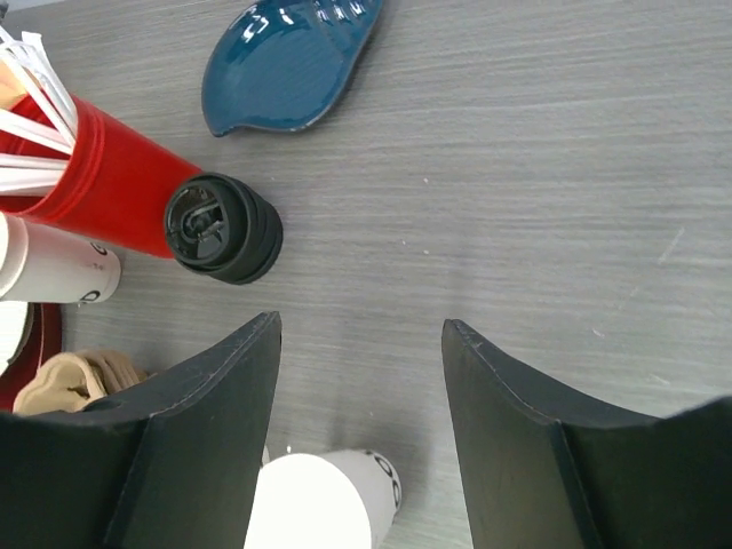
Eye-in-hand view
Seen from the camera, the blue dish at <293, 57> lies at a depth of 45 centimetres.
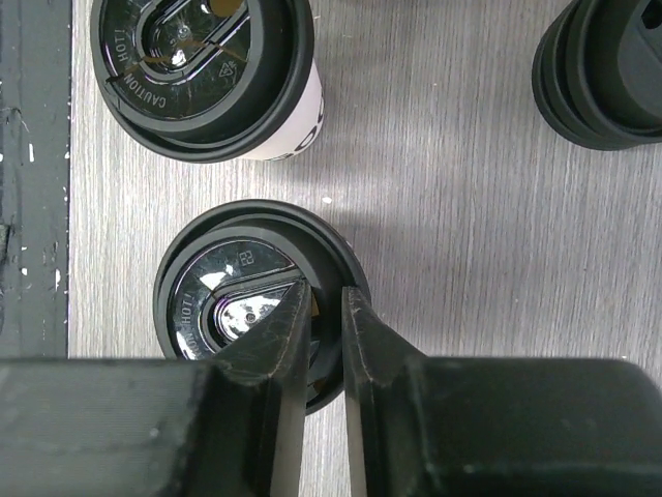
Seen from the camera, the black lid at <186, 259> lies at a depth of 16 centimetres.
